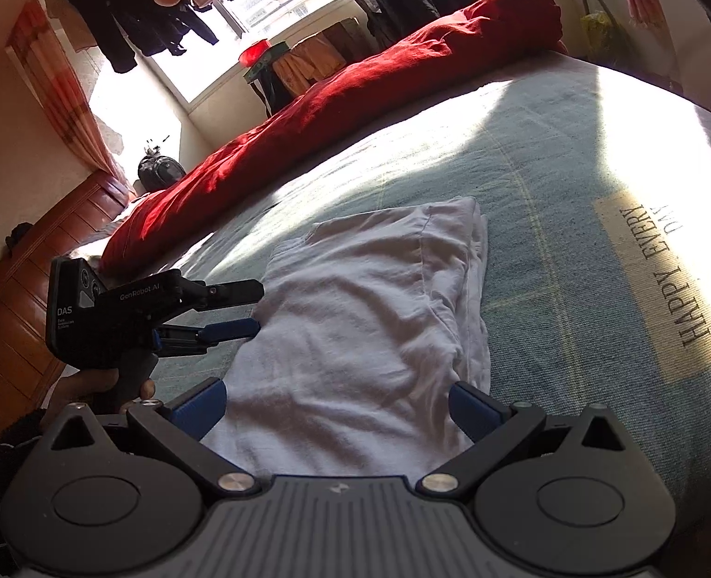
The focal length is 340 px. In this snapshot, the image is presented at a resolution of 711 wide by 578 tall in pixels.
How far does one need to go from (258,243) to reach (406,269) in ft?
1.198

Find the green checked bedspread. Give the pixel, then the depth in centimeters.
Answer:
(560, 244), 22.3 centimeters

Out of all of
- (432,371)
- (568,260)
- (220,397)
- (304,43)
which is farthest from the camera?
(304,43)

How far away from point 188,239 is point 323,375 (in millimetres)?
946

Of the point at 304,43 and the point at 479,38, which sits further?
the point at 304,43

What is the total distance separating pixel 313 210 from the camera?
508 millimetres

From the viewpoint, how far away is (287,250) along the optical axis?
39.3cm

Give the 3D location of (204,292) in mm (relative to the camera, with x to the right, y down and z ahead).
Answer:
(-110, 2, 238)

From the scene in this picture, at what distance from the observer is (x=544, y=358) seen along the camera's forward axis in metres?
0.176

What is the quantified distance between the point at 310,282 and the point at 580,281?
226mm

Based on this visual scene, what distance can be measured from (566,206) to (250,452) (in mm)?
311

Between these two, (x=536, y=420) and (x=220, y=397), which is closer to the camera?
(x=536, y=420)

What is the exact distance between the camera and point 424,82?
670 mm

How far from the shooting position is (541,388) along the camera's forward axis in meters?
0.166

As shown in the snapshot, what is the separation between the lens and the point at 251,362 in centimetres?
29.2

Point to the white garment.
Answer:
(365, 327)

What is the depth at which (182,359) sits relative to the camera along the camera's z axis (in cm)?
40.5

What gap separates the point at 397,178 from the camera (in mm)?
435

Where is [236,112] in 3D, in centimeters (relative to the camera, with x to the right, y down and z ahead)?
(-92.3, -141.3, 237.4)
